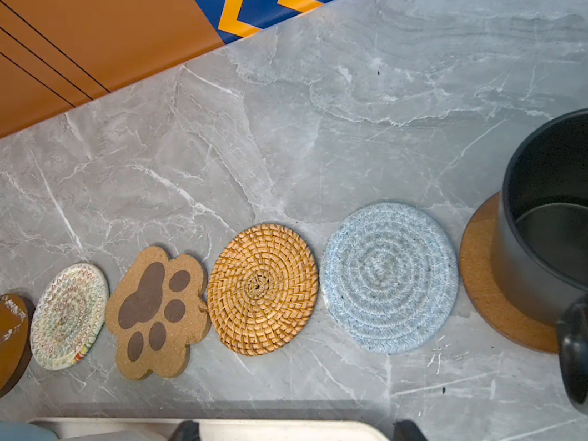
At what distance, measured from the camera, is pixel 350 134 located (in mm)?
346

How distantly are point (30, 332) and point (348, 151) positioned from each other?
1.270ft

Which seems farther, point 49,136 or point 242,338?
point 49,136

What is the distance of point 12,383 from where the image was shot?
0.407m

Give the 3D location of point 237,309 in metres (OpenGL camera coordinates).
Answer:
(-0.049, -0.072, -0.326)

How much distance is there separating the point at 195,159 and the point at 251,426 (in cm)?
25.9

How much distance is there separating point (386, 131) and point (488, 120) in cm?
8.2

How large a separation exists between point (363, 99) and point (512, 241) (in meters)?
0.223

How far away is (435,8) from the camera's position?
0.357 m

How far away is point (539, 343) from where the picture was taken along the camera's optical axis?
0.226 meters

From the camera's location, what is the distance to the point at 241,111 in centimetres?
41.5

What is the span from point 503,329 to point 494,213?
74mm

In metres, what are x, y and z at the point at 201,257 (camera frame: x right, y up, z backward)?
(-0.089, -0.034, -0.367)

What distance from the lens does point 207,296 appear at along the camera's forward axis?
34.8 cm

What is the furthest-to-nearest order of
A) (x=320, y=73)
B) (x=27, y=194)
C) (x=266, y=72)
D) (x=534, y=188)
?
1. (x=27, y=194)
2. (x=266, y=72)
3. (x=320, y=73)
4. (x=534, y=188)

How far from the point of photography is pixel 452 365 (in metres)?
0.249

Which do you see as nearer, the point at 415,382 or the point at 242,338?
the point at 415,382

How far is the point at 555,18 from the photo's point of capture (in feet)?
1.000

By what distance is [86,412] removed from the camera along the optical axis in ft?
1.175

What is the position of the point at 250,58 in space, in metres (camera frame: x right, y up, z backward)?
(-0.050, 0.176, -0.439)

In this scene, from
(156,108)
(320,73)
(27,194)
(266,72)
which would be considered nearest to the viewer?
(320,73)

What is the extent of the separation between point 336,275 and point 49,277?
1.171 feet

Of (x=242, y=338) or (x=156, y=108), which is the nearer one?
(x=242, y=338)
